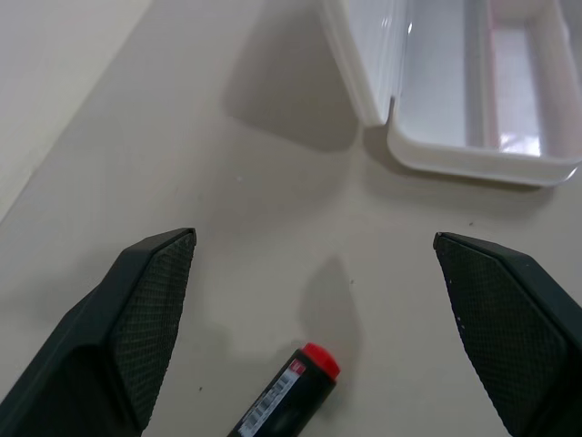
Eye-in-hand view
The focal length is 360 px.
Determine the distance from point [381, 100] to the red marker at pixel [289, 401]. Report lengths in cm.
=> That's roughly 12.6 centimetres.
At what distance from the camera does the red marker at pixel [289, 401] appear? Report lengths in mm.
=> Around 127 millimetres.
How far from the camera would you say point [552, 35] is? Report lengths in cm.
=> Roughly 20.5 centimetres.
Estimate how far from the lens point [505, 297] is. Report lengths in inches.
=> About 2.8 inches from the camera.
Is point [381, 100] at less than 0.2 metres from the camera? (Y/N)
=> Y
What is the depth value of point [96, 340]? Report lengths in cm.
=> 5.6 centimetres.
